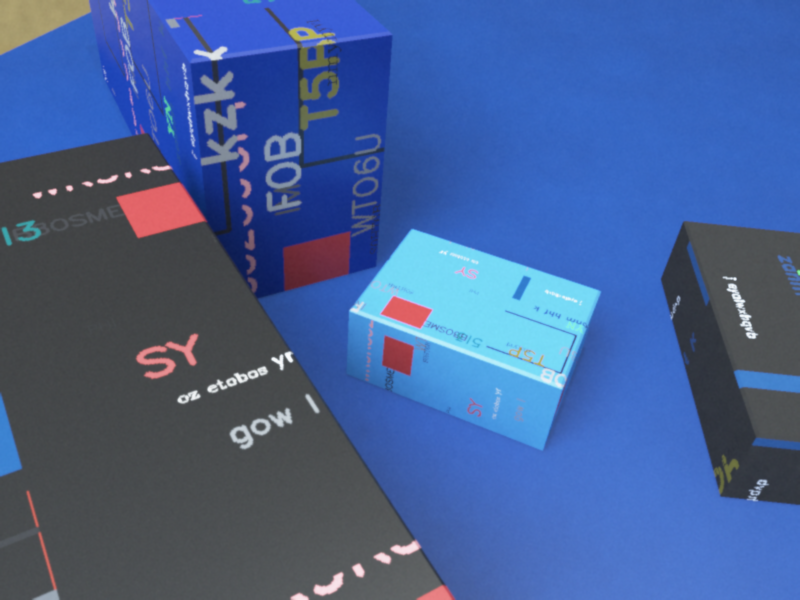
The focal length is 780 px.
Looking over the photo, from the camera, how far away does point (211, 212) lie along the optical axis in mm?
237

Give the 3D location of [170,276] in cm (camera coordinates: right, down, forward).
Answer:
(-5.4, -0.6, 18.4)

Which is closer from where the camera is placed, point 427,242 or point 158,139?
point 427,242

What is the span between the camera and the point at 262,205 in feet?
0.80

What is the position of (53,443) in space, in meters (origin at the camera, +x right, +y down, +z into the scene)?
(-0.065, 0.027, 0.147)

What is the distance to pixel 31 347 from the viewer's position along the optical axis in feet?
0.54

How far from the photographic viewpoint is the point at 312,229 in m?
0.26

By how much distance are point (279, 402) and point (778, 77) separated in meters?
0.39

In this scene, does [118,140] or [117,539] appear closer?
[117,539]

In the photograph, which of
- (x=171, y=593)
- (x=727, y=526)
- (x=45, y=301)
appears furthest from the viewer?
(x=727, y=526)

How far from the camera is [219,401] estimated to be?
0.516 feet

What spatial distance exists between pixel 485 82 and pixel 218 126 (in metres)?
0.22

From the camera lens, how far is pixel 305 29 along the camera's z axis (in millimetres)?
224

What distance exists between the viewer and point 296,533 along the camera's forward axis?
13.6 cm

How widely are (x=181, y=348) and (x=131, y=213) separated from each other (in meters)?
0.05

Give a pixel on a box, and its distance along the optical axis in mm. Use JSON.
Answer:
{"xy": [471, 335], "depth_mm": 223}

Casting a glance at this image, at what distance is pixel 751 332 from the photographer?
0.23 m

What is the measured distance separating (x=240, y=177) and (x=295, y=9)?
0.174 ft
